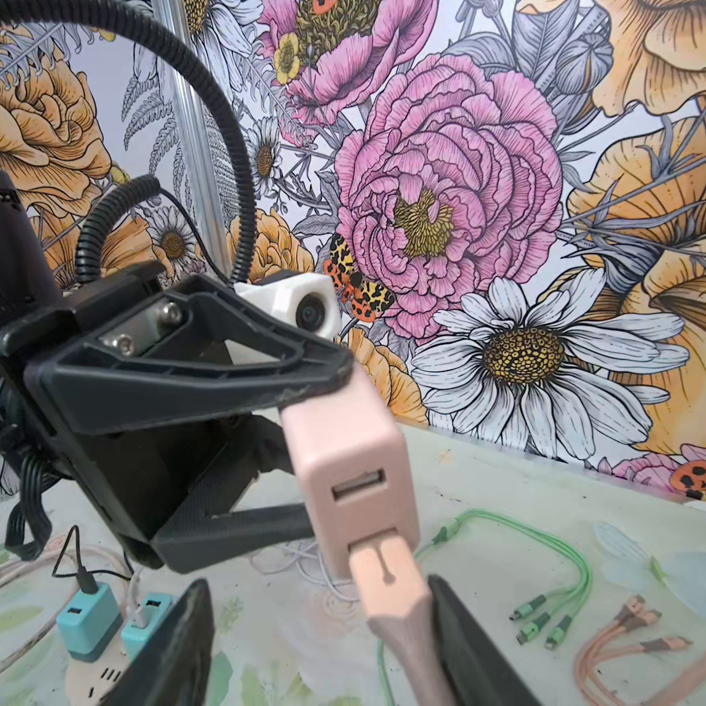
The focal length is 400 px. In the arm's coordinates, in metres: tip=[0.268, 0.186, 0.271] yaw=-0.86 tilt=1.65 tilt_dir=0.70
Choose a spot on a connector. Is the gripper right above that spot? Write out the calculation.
Connector: pixel (387, 581)
Spot straight below the gripper: (319, 594)
Gap right in the picture ≈ 0.016 m
Gap up in the picture ≈ -0.004 m
Picture right, in the arm's axes = (cos(yaw), sin(yaw)) = (cos(-0.86), sin(-0.86)) = (0.652, -0.758)
Picture up, in the arm's axes = (-sin(yaw), cos(yaw)) = (0.758, 0.652)
Move = gap right × picture right + gap up × picture up = 0.016 × (0.652, -0.758) + (-0.004) × (0.758, 0.652) = (0.007, -0.015) m
Goal = tip + move = (0.268, 0.186) + (0.007, -0.015) = (0.275, 0.171) m
Distance to move = √(0.007² + (-0.015)²) = 0.017 m
Lined up (within 0.02 m)? 0.017 < 0.02, so yes
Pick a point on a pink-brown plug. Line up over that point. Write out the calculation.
Pink-brown plug: pixel (344, 465)
Spot straight below the gripper: (319, 594)
Gap right in the picture ≈ 0.009 m
Gap up in the picture ≈ 0.004 m
Picture right, in the arm's axes = (cos(yaw), sin(yaw)) = (cos(-0.86), sin(-0.86)) = (0.652, -0.758)
Picture up, in the arm's axes = (-sin(yaw), cos(yaw)) = (0.758, 0.652)
Move = gap right × picture right + gap up × picture up = 0.009 × (0.652, -0.758) + 0.004 × (0.758, 0.652) = (0.009, -0.004) m
Goal = tip + move = (0.268, 0.186) + (0.009, -0.004) = (0.277, 0.182) m
Distance to move = √(0.009² + (-0.004)²) = 0.010 m
Lined up to begin with (within 0.02 m)? 0.010 < 0.02, so yes
